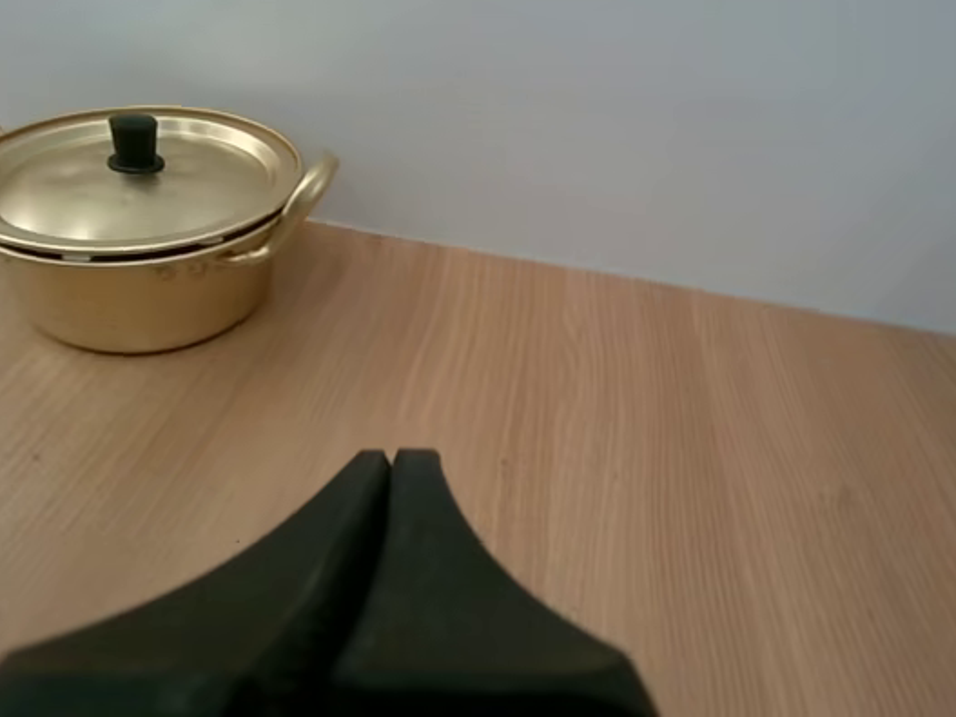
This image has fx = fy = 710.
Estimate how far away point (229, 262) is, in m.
0.336
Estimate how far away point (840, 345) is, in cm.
44.4
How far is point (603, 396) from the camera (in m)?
0.376
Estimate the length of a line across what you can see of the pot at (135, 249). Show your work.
Physical span ≈ 12.2 cm
Edges: (120, 351), (124, 109)
Span in pixels = √((124 - 120)² + (351 - 109)²) = 242 px
